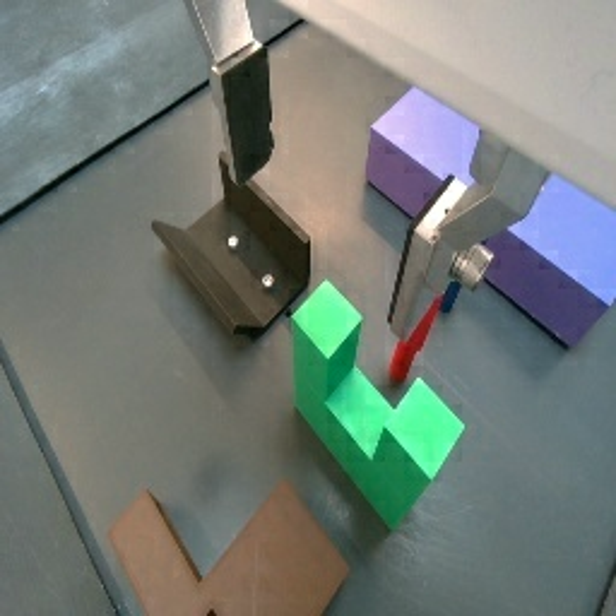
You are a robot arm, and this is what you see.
1. Tell me: the surface at column 535, row 419 or the surface at column 104, row 210, which is nearer the camera?
The surface at column 535, row 419
2. Tell me: the surface at column 410, row 422 or the surface at column 222, row 532, which is nearer the camera?
The surface at column 410, row 422
3. Tell me: the surface at column 285, row 181 or the surface at column 321, row 540, which is nearer the camera?
The surface at column 321, row 540
